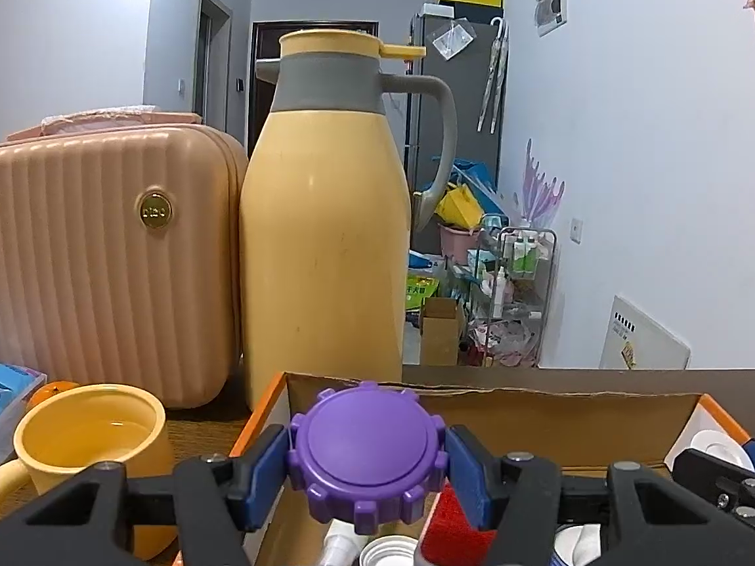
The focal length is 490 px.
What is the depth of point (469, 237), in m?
2.42
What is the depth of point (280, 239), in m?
0.34
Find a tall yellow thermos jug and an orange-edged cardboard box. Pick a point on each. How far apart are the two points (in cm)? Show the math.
Tall yellow thermos jug: pixel (328, 232), depth ≈ 34.3 cm
Orange-edged cardboard box: pixel (502, 403), depth ≈ 33.1 cm
Offset in the image plane ≈ 17.1 cm
Depth offset = 34.3 - 33.1 = 1.2 cm
Distance = √(offset in the image plane² + depth offset²) = √(17.1² + 1.2²) = 17.1 cm
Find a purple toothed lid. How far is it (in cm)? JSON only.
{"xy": [367, 456], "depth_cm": 13.2}
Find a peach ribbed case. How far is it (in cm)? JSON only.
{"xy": [83, 259], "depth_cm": 33.2}
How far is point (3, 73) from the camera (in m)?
2.04
